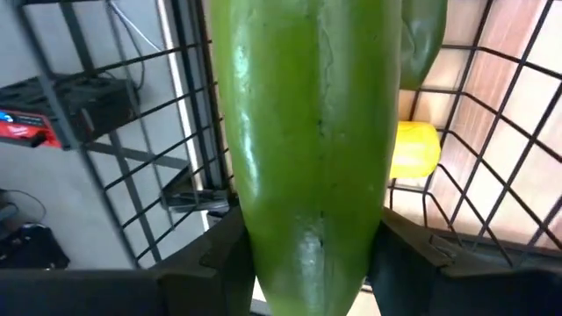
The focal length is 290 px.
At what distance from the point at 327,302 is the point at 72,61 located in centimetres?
165.6

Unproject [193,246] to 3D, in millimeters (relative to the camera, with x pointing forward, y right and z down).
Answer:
(68, -22, 21)

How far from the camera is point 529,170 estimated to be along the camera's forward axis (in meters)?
0.201

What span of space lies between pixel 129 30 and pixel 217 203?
1154mm

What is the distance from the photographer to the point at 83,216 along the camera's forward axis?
2.031m

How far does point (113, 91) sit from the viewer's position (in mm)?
1164

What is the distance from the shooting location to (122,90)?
47.76 inches

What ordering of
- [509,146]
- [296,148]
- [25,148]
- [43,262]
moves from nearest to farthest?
[296,148] < [509,146] < [25,148] < [43,262]

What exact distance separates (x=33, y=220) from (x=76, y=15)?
1955 millimetres

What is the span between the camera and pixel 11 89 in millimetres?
1183

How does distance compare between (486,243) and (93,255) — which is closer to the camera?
(486,243)

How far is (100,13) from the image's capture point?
1139 millimetres

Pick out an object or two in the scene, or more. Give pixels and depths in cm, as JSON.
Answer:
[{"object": "cucumber", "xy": [306, 140], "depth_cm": 6.4}]

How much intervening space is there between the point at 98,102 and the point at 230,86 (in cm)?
125.6

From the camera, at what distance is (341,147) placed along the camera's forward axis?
0.066m

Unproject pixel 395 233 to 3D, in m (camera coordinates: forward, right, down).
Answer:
(0.075, 0.030, 0.019)

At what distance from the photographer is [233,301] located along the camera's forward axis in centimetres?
6.9

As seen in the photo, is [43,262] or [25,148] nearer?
[25,148]
